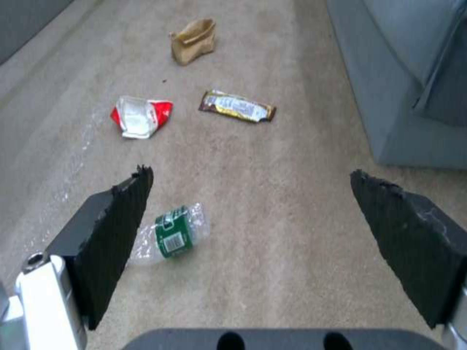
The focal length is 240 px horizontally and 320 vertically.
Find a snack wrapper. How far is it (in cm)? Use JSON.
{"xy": [237, 105], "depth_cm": 64.5}
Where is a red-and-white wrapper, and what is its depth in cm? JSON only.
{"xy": [140, 115], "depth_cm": 61.7}
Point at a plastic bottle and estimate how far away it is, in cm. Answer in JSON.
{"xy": [170, 233], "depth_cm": 39.7}
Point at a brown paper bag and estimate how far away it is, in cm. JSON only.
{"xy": [193, 39], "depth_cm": 80.3}
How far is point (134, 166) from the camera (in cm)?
57.1
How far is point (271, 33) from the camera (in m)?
0.888
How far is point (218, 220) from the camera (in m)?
0.476
